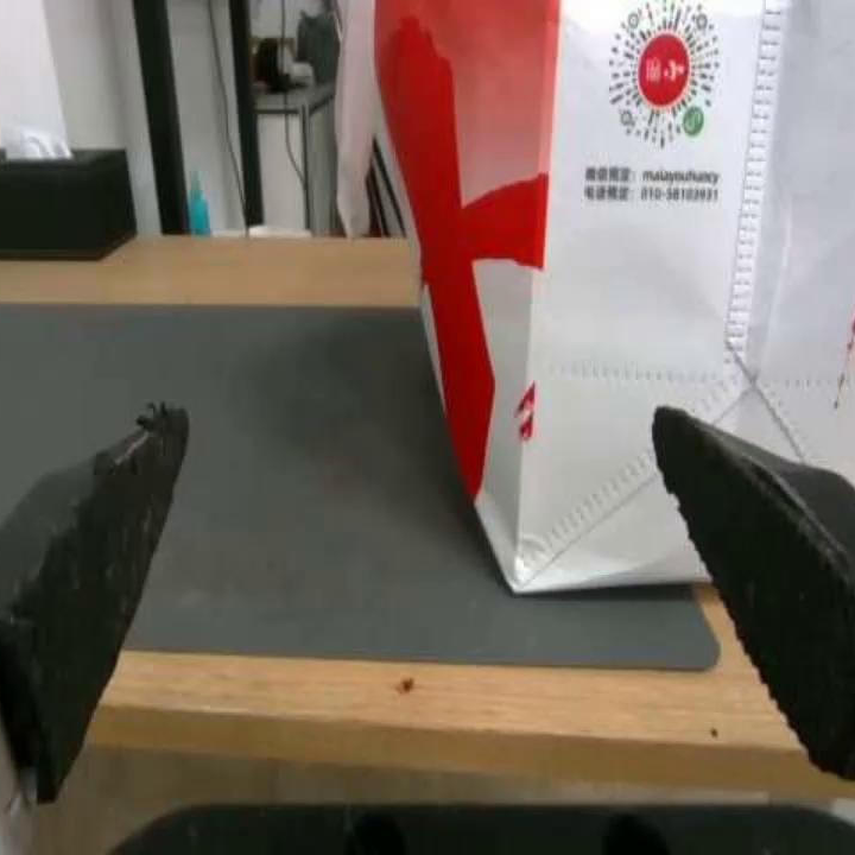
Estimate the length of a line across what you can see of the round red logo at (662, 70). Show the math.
Actual size ≈ 2.2 cm
Endpoints: (638, 70), (690, 70)
Apparent size = 690 - 638 = 52 px
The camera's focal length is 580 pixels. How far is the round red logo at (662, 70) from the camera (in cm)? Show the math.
Depth = focal length · actual size / apparent size = 580 · 2.2 / 52 = 24.5 cm
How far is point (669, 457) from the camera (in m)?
0.122
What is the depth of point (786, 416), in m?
0.276
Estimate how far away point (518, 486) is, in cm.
29.5
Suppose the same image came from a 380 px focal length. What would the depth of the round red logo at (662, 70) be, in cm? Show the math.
Depth = focal length · actual size / apparent size = 380 · 2.2 / 52 = 16.1 cm
